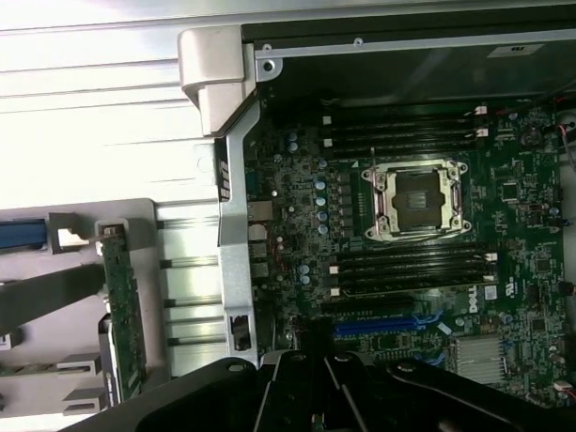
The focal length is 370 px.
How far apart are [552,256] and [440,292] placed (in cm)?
11.7

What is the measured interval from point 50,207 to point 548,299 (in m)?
0.50

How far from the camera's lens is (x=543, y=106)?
0.35m

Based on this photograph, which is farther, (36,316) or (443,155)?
(443,155)

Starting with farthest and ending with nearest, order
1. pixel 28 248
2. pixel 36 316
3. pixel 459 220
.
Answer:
pixel 459 220, pixel 28 248, pixel 36 316

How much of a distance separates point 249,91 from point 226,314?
0.404ft

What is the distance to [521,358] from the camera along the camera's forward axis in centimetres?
35.6

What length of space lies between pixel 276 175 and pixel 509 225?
0.756 ft

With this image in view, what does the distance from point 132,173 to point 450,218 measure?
0.31m

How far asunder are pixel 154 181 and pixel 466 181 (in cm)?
30.5

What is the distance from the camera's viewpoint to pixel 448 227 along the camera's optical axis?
35.0 centimetres

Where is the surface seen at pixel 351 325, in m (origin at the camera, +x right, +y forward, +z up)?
(0.061, 0.352, -0.105)

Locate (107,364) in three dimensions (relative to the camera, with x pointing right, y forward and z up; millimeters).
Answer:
(-144, 291, -119)

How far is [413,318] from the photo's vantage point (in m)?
0.35

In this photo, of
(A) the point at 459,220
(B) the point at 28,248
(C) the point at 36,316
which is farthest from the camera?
(A) the point at 459,220

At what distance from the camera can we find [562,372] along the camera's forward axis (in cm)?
35.6

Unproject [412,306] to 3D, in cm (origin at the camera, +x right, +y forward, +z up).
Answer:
(11.9, 35.0, -8.7)

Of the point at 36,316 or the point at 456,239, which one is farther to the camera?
the point at 456,239

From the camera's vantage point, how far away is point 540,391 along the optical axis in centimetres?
35.6

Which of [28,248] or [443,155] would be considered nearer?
[28,248]

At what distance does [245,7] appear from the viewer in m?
0.36

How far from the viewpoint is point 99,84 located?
368mm

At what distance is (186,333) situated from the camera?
372mm
